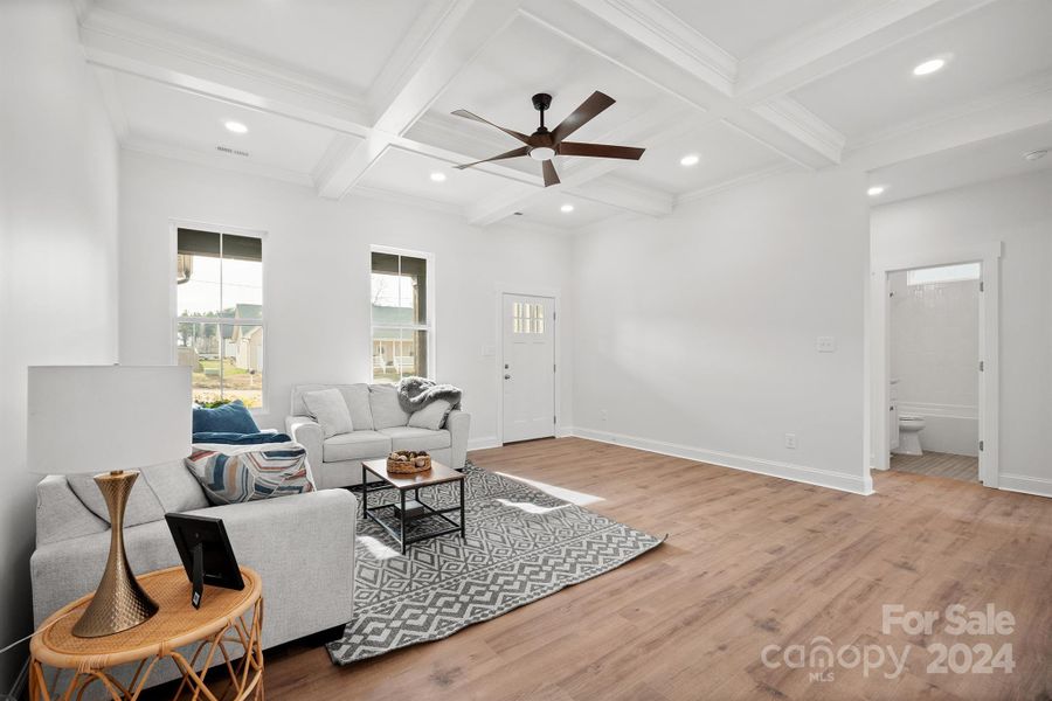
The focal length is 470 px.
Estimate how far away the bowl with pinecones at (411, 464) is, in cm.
307.8
